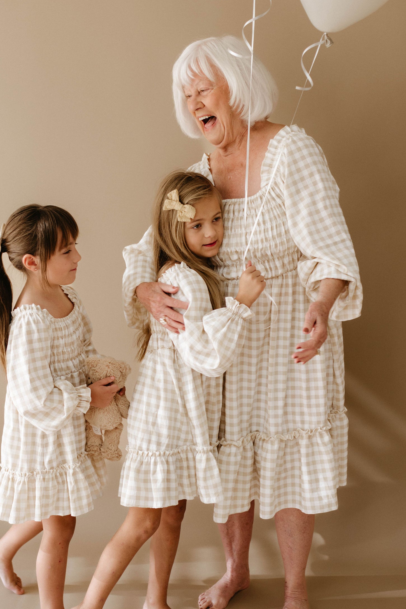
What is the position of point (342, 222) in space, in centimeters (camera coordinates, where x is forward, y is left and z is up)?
(179, -38, 22)

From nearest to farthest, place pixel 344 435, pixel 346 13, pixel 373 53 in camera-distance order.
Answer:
pixel 346 13, pixel 344 435, pixel 373 53

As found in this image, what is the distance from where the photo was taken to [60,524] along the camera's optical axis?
1.89m

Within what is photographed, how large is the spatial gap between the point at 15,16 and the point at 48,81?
278 mm

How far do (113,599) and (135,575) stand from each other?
0.50 feet

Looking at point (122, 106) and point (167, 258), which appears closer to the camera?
point (167, 258)

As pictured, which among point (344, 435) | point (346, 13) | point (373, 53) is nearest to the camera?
point (346, 13)

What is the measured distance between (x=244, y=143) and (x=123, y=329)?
112 cm

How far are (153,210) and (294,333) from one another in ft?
1.78

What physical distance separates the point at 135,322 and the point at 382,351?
1181 mm

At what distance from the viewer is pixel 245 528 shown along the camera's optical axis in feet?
7.17

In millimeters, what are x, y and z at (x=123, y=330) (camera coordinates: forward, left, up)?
(2788, 343, -110)

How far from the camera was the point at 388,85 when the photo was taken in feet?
8.27

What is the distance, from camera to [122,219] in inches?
105

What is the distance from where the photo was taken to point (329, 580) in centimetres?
228

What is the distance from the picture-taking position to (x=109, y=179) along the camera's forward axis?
2.65m

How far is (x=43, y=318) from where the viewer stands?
5.87ft

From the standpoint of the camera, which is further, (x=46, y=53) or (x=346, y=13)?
(x=46, y=53)

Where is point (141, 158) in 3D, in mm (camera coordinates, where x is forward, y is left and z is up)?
(2632, 251, 592)

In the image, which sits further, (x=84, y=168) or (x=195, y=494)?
(x=84, y=168)

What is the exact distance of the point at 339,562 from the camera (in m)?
2.39

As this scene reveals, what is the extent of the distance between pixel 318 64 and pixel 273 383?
1.34 meters

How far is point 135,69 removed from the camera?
2574mm
